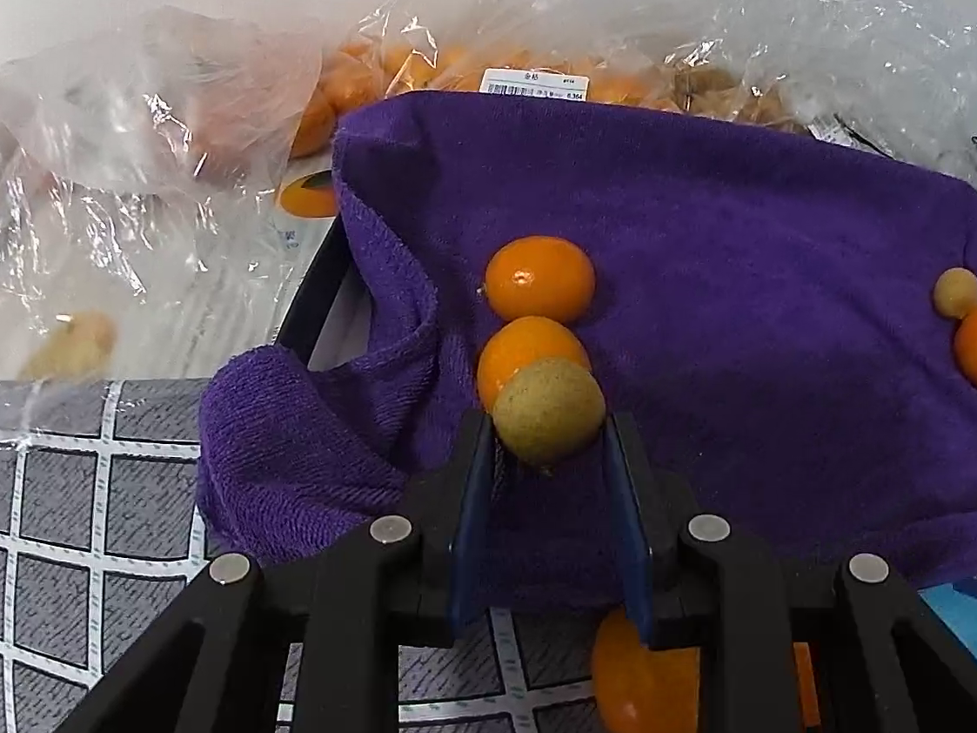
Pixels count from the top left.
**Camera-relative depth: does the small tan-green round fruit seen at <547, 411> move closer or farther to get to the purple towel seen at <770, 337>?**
farther

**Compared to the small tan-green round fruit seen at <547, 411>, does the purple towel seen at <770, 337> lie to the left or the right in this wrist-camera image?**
right

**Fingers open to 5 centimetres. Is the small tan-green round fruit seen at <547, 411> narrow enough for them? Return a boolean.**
true

